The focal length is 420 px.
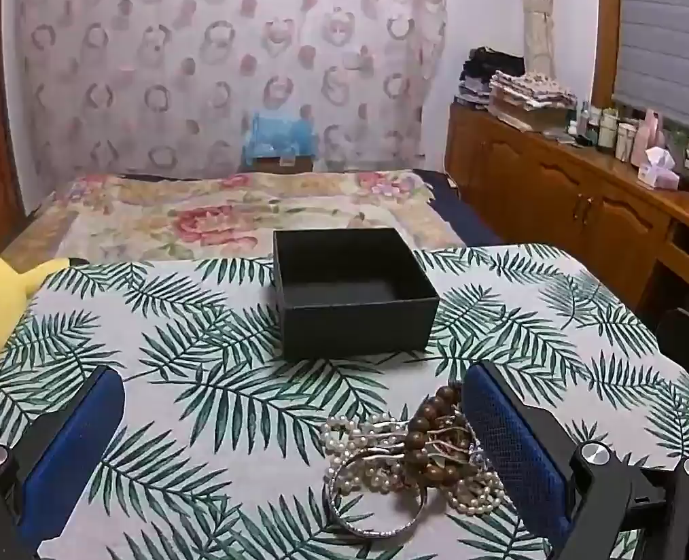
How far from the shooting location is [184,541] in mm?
201

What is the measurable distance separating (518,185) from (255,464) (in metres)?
1.846

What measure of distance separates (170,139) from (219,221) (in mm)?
1066

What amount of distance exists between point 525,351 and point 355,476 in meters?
0.212

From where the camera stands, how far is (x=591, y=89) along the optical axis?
65.65 inches

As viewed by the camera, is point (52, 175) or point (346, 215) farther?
point (52, 175)

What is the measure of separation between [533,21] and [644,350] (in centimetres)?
211.0

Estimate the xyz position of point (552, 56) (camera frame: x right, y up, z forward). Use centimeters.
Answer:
(117.5, 117.0, 183.1)

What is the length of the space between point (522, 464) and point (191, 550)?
209 mm

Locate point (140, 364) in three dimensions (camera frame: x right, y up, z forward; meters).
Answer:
(-0.169, -0.074, 0.318)

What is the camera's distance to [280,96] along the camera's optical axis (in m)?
2.032

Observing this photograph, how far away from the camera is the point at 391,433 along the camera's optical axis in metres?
0.274

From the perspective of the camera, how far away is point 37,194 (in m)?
1.888

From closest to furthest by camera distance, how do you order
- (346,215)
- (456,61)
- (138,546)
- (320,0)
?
(138,546), (346,215), (320,0), (456,61)

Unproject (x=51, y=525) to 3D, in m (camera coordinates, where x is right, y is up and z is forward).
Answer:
(-0.056, -0.051, 0.058)

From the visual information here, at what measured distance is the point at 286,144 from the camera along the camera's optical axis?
206.5cm

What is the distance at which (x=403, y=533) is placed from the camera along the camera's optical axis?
225 mm

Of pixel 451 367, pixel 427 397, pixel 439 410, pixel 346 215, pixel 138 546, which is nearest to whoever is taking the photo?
pixel 138 546

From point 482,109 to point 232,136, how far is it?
1.368m

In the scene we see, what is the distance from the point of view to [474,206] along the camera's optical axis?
218.9cm

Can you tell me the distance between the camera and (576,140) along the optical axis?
5.265 ft

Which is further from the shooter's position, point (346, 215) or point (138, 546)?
point (346, 215)

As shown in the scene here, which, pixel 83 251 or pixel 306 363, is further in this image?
pixel 83 251
